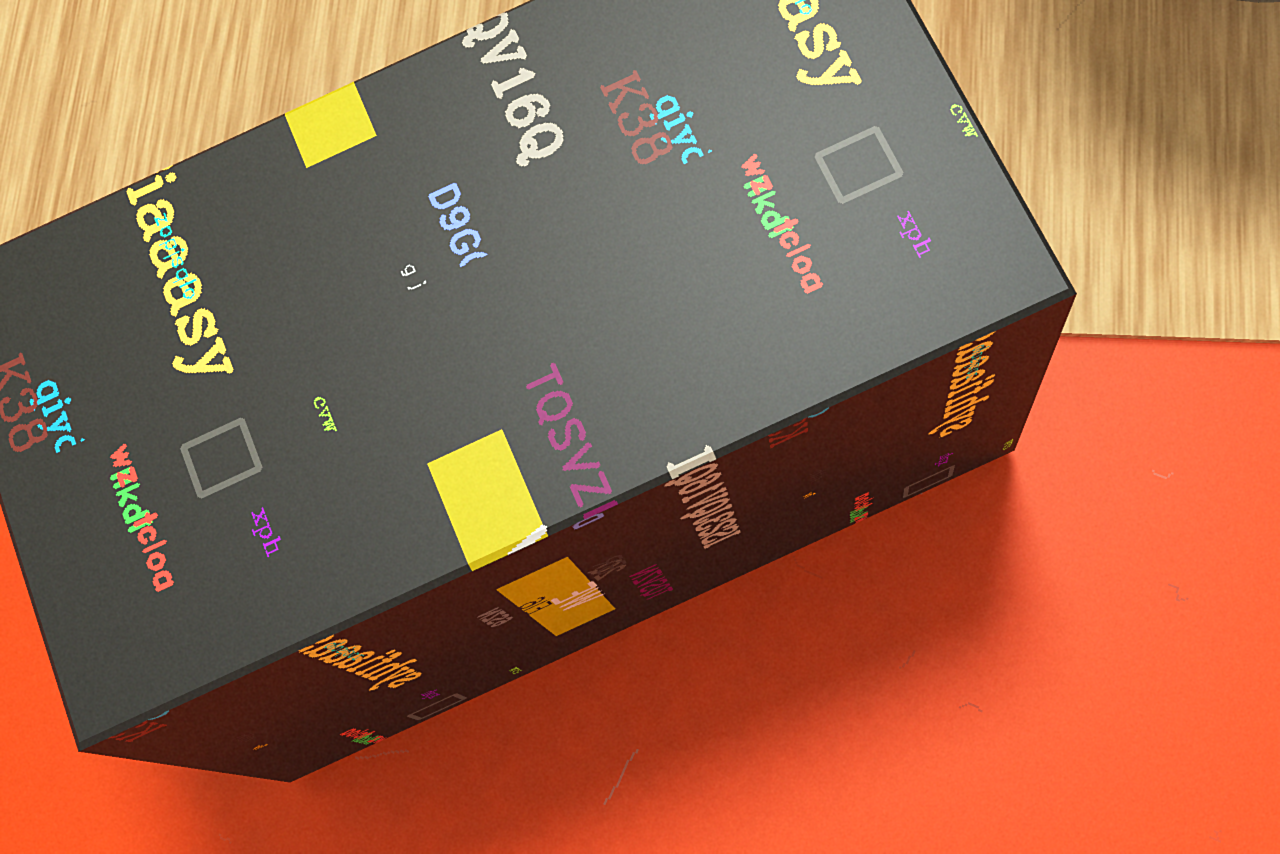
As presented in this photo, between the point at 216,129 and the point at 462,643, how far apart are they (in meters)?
0.124

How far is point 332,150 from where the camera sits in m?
0.202

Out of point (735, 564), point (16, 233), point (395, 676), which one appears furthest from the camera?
point (16, 233)

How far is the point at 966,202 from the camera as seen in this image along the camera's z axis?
0.189 meters

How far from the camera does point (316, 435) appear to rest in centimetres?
19.2

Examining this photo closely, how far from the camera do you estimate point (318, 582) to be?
0.614ft

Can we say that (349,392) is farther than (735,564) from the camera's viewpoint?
No

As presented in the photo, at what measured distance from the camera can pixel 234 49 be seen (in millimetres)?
296

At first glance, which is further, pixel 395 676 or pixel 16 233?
pixel 16 233

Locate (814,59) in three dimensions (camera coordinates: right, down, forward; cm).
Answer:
(2.2, -4.6, 19.7)

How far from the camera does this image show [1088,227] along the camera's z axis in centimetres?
26.5

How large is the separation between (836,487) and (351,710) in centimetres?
7.7

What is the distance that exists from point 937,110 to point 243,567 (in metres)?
0.100

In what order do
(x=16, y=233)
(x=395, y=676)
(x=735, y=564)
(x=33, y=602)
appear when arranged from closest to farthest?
(x=33, y=602) < (x=395, y=676) < (x=735, y=564) < (x=16, y=233)

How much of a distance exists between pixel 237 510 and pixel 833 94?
0.089 meters

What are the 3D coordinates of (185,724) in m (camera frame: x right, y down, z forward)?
(-0.056, 0.037, 0.195)

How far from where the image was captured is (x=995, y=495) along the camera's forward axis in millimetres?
257

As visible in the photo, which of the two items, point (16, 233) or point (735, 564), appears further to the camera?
point (16, 233)

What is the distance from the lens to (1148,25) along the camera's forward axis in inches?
10.77

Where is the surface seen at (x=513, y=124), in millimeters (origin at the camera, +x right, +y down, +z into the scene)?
(-16, -38, 200)

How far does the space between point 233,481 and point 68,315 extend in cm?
3.2

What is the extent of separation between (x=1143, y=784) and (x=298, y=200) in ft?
0.500

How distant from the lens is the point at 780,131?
0.195m
